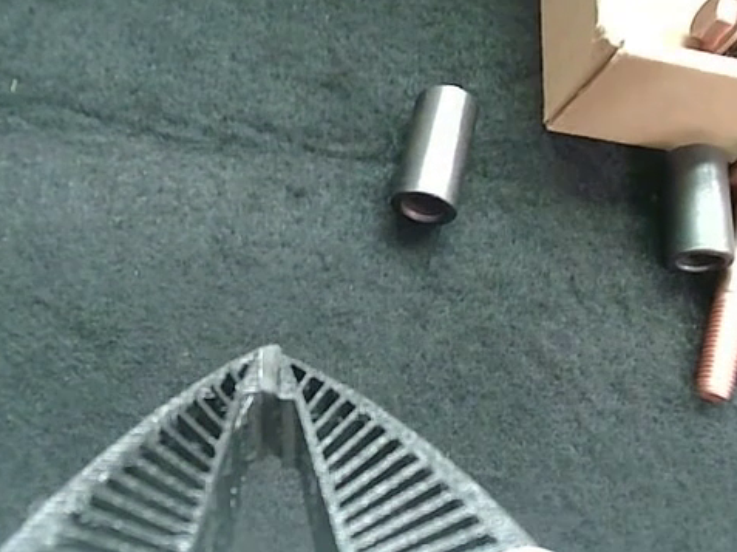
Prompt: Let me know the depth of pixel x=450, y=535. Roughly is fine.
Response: 9 centimeters.

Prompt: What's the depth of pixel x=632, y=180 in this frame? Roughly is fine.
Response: 22 centimeters.

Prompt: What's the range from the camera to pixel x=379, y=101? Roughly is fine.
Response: 21 centimeters.

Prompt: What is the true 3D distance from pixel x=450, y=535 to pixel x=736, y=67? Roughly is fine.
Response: 17 centimeters.

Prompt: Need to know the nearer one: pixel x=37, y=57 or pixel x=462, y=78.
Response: Pixel x=37, y=57.

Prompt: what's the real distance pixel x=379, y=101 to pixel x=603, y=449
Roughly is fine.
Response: 11 centimeters.

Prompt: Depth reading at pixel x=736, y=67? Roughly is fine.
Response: 20 centimeters.

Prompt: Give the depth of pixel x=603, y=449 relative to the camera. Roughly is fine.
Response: 19 centimeters.

